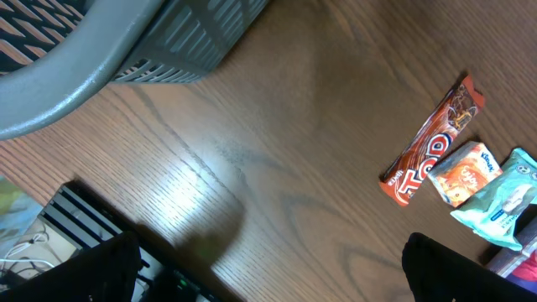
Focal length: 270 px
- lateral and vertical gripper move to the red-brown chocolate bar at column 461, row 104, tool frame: Right: 23.8 cm, then down: 2.3 cm
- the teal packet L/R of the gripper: Right
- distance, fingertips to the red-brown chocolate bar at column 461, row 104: 35.2 cm
